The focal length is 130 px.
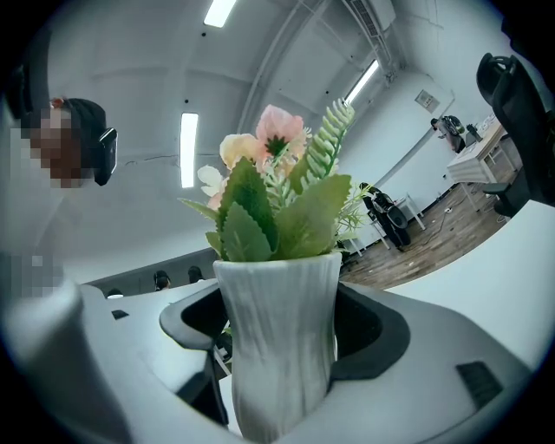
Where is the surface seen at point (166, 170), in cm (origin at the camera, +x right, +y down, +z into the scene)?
(-231.6, -99.8, 214.9)

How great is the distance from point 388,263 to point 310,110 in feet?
12.005

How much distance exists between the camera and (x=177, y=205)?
296.6 centimetres

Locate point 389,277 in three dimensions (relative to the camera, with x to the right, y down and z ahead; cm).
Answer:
(166.2, 89.0, 150.4)

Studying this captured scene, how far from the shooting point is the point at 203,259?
3595 mm

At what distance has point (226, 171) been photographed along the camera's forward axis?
311.4 centimetres

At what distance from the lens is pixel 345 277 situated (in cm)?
278.8

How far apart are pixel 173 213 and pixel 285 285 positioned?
12.801 feet

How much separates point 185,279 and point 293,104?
5224 mm

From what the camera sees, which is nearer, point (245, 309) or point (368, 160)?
point (245, 309)

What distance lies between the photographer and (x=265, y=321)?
7.1 cm

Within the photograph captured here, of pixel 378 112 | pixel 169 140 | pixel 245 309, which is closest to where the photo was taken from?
pixel 245 309

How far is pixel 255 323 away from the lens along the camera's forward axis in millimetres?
70

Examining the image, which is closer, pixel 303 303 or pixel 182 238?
pixel 303 303

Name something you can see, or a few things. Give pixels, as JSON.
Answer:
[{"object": "white ribbed vase", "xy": [275, 381]}]

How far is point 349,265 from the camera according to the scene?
10.938ft

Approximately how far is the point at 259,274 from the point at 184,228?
375.5 cm

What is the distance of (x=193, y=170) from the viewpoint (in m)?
1.794
